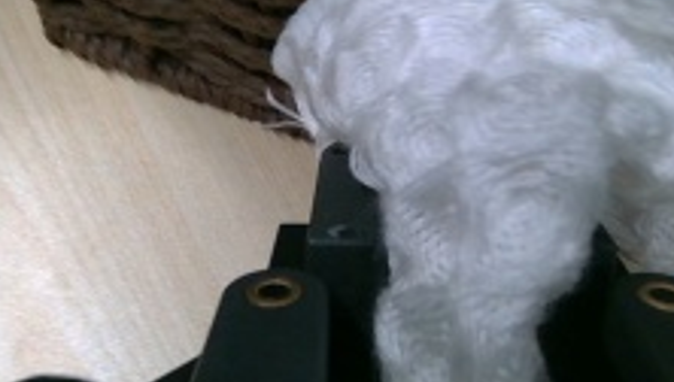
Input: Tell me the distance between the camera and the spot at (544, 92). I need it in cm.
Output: 6.7
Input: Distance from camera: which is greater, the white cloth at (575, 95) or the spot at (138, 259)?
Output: spot at (138, 259)
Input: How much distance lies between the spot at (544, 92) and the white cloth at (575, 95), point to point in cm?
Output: 0.3
